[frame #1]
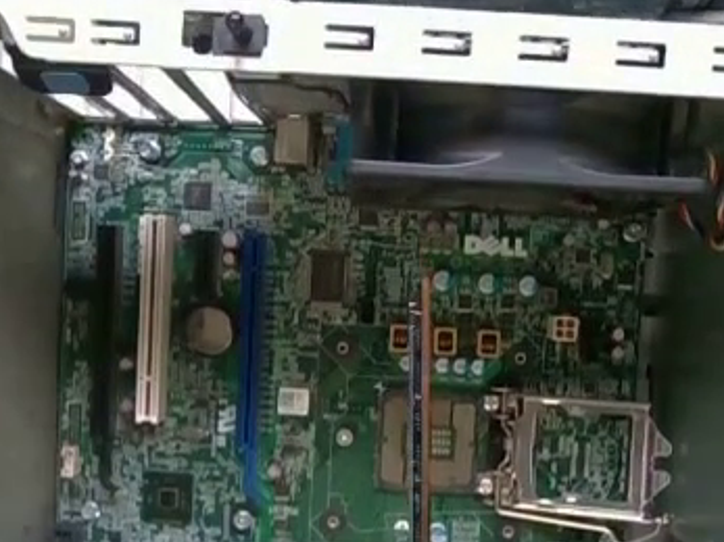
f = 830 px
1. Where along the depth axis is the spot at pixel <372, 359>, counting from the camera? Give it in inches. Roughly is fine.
14 inches
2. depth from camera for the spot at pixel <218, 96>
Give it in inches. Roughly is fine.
12 inches
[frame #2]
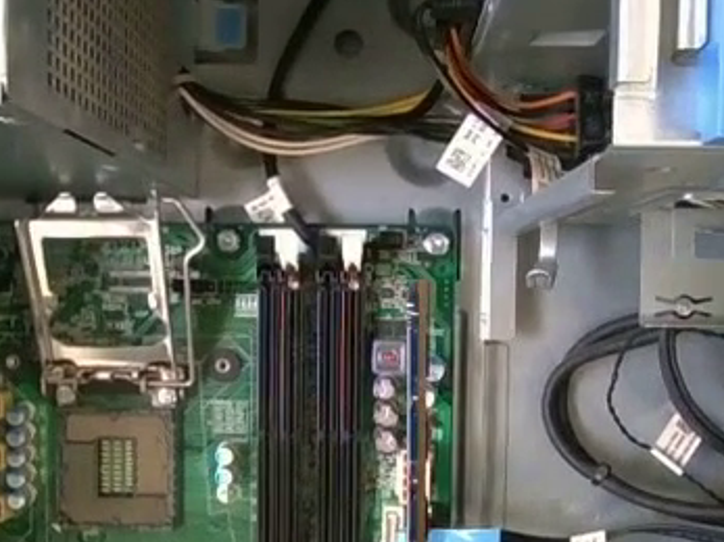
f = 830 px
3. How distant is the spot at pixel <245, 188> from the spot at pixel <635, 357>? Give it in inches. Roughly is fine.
6 inches
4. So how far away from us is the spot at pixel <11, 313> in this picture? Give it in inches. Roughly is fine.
11 inches
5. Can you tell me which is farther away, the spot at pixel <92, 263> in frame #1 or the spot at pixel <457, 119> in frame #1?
the spot at pixel <92, 263> in frame #1
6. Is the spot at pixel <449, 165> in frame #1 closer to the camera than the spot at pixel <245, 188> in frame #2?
yes
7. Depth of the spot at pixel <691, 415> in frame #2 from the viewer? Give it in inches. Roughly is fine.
10 inches
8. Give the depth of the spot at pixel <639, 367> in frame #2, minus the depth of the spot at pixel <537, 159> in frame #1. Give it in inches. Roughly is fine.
4 inches
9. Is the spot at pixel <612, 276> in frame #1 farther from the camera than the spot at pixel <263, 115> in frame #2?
yes
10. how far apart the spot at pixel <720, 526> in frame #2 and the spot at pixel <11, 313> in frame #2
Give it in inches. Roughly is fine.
10 inches
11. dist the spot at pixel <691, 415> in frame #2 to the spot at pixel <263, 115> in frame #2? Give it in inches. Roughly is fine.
7 inches
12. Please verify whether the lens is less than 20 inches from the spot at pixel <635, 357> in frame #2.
yes
